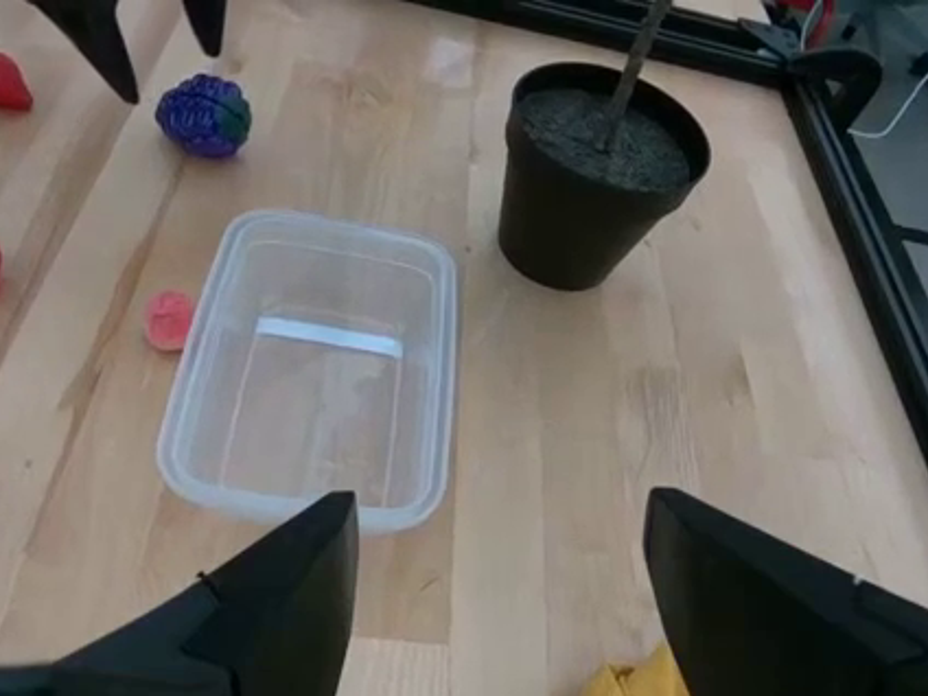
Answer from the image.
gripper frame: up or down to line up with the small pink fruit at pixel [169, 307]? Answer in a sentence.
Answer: For pointing at the small pink fruit at pixel [169, 307], the required vertical shift in gripper coordinates is down.
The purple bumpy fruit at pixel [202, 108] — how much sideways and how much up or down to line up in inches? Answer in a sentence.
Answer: The sideways and vertical offset from the gripper's axis to the purple bumpy fruit at pixel [202, 108] is 5.9 inches to the left and 2.7 inches up.
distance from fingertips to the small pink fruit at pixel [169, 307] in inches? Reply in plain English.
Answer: Straight-line range from the fingertips to the small pink fruit at pixel [169, 307]: 12.1 inches.
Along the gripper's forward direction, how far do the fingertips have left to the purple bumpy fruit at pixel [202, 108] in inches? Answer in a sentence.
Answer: Looking down the gripper's axis, the fingertips are behind the purple bumpy fruit at pixel [202, 108] by 14.6 inches.
